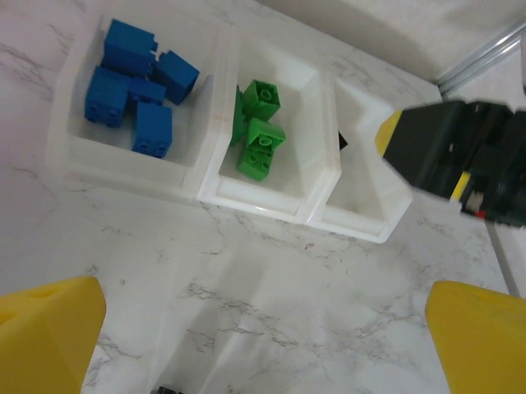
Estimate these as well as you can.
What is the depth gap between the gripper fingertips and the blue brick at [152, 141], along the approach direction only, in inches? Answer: That'd be 8.2 in.
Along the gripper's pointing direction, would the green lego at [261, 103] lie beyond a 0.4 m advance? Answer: no
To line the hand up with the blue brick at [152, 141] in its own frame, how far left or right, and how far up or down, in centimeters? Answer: You'd move 10.4 cm left and 2.8 cm down.
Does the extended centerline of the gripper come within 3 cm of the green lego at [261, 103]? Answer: yes
